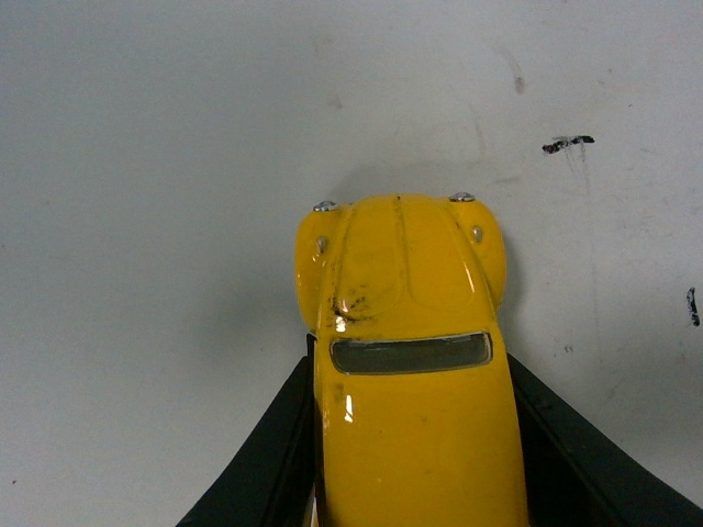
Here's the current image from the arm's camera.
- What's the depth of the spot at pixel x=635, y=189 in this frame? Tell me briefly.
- It's 12.5 cm away.
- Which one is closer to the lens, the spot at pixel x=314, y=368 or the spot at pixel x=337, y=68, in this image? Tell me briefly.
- The spot at pixel x=314, y=368, by the look of it.
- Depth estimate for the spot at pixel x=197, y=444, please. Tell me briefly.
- About 10.9 cm.
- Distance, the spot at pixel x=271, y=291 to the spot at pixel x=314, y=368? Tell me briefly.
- It's about 3.8 cm.
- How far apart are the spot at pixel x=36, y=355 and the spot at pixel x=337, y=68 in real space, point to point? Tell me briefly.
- ~11.6 cm
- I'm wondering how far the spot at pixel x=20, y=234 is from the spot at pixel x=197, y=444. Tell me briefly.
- About 7.8 cm, straight-line.
